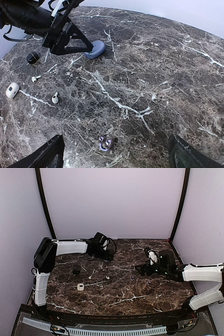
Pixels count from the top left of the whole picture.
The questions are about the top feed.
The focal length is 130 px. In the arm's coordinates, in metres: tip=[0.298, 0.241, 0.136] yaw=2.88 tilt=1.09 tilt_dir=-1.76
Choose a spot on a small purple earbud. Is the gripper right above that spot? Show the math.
Small purple earbud: pixel (107, 143)
Going straight down, the gripper lands at: (126, 152)
Gap right in the image: about -0.031 m
Gap up in the image: about 0.015 m
Image right, in the arm's axes = (cos(yaw), sin(yaw)) = (cos(2.88), sin(2.88)) = (-0.966, 0.259)
Image up, in the arm's axes = (-sin(yaw), cos(yaw)) = (-0.259, -0.966)
Move = gap right * image right + gap up * image up = -0.031 * (-0.966, 0.259) + 0.015 * (-0.259, -0.966) = (0.026, -0.023) m
Goal = tip + move = (0.298, 0.241) + (0.026, -0.023) = (0.324, 0.218) m
Length of the move = sqrt(0.026^2 + (-0.023)^2) = 0.035 m
Lined up (within 0.02 m)? 0.035 >= 0.02, so no
